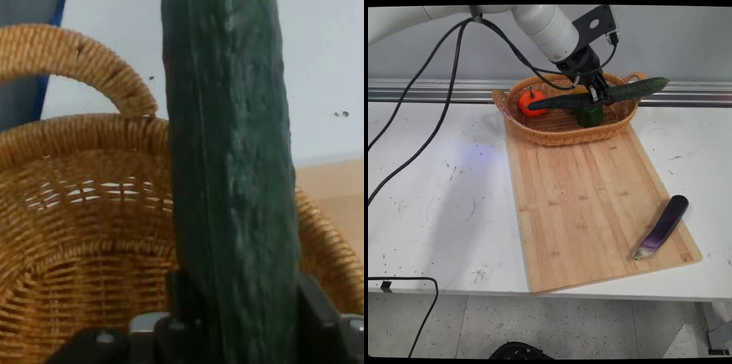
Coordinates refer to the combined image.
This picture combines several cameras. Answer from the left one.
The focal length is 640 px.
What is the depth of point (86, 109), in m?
0.41
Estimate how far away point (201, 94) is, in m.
0.15
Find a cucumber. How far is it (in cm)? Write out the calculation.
Position in the image: (230, 171)
Endpoints: (172, 174), (293, 165)
Apparent span = √((293 - 172)² + (174 - 165)²) = 121 px
Real span ≈ 3.0 cm
Depth = focal length × real span / apparent span = 640 × 3.0 / 121 = 15.9 cm
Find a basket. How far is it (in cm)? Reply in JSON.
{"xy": [38, 54], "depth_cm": 27.3}
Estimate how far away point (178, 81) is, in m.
0.16
